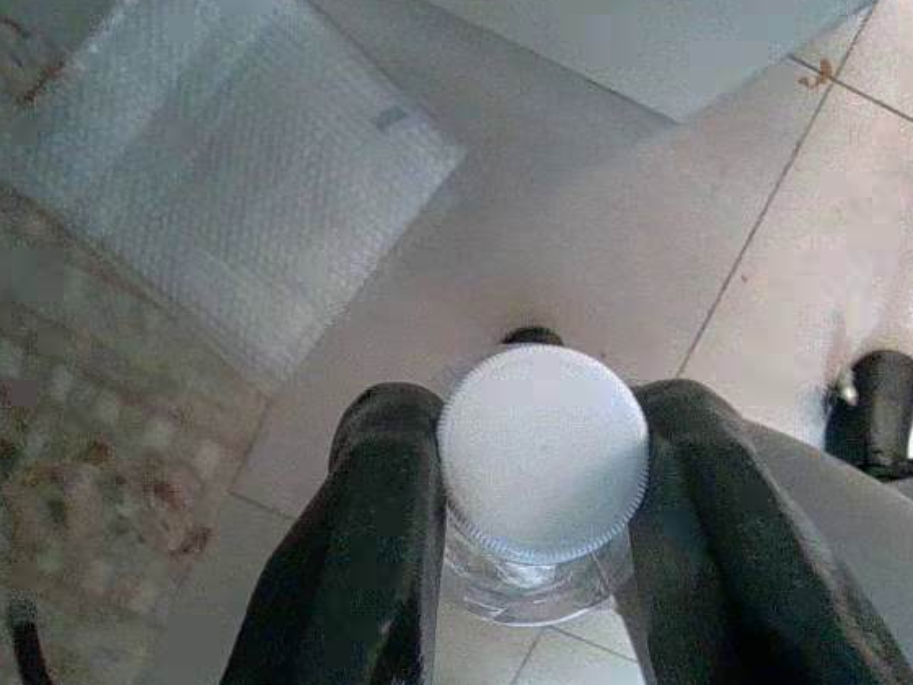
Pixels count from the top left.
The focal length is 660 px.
How wide is the white round cap, so I know how far to open the claw? 1.0 inches
Give me the depth of the white round cap. 3.3 inches
